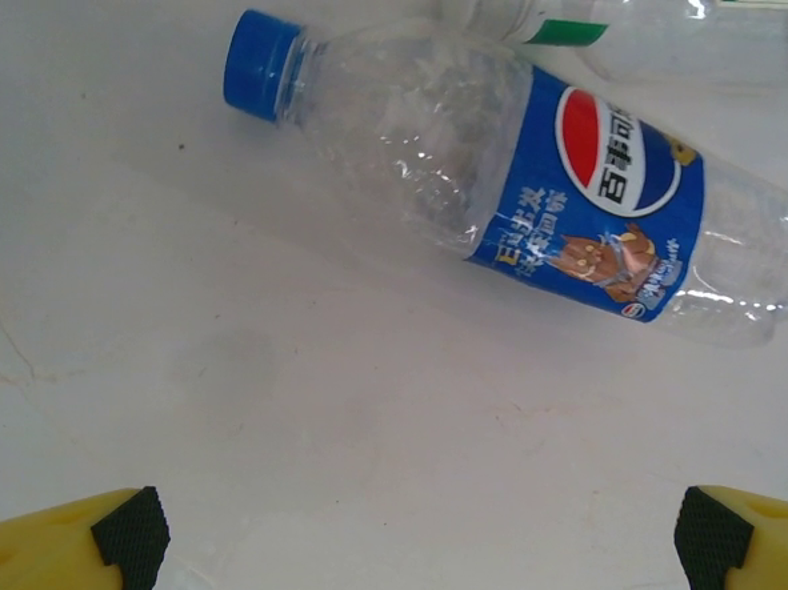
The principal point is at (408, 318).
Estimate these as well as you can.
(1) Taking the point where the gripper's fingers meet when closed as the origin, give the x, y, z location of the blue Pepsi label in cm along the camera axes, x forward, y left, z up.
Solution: [8.3, -6.2, 6.6]
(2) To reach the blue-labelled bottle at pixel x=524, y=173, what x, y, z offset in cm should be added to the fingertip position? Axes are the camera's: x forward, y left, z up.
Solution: [7.6, -3.6, 8.2]
